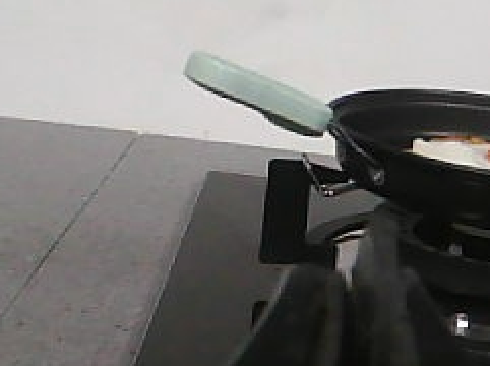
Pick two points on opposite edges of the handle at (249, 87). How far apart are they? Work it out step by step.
Physical span ≈ 6.4 cm
Edge pixels: (189, 57), (329, 127)
Apparent span = √((329 − 189)² + (127 − 57)²) = 157 px
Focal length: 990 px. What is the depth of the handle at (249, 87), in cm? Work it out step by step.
Distance from the camera = focal length × physical span ÷ apparent span = 990 × 6.4 ÷ 157 = 40.4 cm
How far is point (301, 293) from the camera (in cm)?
10.9
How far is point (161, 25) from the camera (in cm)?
71.7
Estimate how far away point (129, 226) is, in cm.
53.5
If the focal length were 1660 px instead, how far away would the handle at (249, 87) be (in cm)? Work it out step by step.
Distance from the camera = focal length × physical span ÷ apparent span = 1660 × 6.4 ÷ 157 = 67.7 cm
